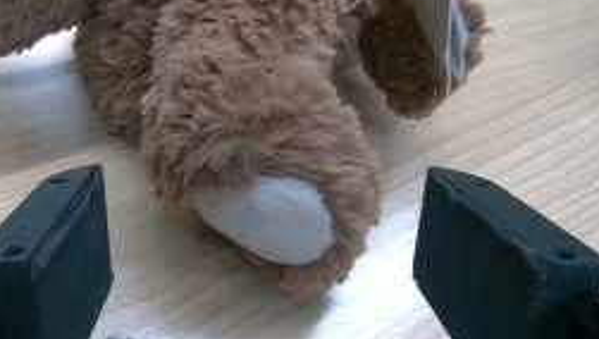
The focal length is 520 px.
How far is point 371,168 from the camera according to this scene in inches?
6.72

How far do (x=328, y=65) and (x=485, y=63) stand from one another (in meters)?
0.18

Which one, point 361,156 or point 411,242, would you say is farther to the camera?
point 411,242

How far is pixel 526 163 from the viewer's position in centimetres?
28.7

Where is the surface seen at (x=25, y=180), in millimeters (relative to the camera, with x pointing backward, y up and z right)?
(-209, -4, -117)

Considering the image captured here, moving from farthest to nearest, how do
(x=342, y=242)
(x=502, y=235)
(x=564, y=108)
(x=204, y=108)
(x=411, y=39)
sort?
1. (x=564, y=108)
2. (x=411, y=39)
3. (x=342, y=242)
4. (x=204, y=108)
5. (x=502, y=235)

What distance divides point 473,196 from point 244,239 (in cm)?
9.1

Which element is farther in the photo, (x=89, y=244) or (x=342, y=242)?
(x=342, y=242)

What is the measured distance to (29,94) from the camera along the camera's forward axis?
0.796ft

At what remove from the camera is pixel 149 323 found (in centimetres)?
18.1

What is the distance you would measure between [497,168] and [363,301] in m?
0.12

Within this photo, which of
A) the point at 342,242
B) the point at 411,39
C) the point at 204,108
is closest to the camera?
the point at 204,108

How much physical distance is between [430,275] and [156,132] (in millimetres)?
95

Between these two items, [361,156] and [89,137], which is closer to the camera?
[361,156]

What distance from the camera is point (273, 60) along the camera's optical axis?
16.7cm

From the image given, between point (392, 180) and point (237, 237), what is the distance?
0.361 feet

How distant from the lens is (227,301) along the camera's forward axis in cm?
19.4

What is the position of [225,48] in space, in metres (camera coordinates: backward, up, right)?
(-0.160, 0.037, -0.023)

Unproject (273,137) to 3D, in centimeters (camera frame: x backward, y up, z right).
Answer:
(-15.0, 0.9, -0.8)

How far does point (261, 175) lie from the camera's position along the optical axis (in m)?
0.15

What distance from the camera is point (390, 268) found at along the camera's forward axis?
222 millimetres

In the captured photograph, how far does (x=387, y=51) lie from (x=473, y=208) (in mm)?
157

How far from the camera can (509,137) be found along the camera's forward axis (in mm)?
298
